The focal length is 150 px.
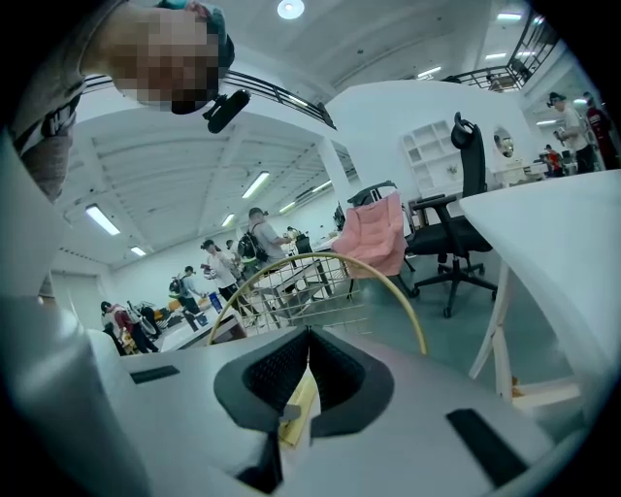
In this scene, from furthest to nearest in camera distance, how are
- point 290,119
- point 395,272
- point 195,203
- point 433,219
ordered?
1. point 195,203
2. point 433,219
3. point 290,119
4. point 395,272

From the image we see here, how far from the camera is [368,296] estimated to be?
1.356m

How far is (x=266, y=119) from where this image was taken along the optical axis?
1.463 meters

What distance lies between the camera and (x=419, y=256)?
1.623 metres

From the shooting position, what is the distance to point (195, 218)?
12.246ft

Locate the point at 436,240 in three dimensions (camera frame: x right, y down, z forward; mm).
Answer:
(722, -57, 700)

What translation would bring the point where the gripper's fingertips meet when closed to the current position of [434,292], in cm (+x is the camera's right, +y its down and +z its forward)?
(99.3, 29.2, 84.7)

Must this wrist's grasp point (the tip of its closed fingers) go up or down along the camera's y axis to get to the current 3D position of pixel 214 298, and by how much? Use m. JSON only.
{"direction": "down", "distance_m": 0.292}

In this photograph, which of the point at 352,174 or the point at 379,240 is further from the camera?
the point at 352,174

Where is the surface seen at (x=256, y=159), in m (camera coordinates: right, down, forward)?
(-1.143, -1.860, 2.614)

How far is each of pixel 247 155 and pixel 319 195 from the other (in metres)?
3.207

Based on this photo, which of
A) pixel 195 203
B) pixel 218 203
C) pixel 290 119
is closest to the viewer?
pixel 290 119

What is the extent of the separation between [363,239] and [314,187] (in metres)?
3.948

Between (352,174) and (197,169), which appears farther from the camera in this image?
(352,174)

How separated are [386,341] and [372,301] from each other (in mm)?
491

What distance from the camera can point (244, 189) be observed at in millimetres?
3641

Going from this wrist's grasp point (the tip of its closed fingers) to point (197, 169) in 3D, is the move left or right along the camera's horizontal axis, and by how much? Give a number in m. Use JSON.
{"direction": "left", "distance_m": 1.970}

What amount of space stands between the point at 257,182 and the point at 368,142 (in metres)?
2.604

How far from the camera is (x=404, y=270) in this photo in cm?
150.5

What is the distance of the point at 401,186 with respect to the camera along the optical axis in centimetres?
254.3

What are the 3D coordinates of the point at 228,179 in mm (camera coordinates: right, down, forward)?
(-1853, -1572, 2785)

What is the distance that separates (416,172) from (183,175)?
4258mm

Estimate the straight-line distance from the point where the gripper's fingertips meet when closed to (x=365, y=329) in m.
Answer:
1.081

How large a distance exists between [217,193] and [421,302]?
4045 mm

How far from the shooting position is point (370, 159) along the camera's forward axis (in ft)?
9.021

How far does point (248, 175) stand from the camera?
8.279 feet

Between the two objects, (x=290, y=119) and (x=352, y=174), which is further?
(x=352, y=174)
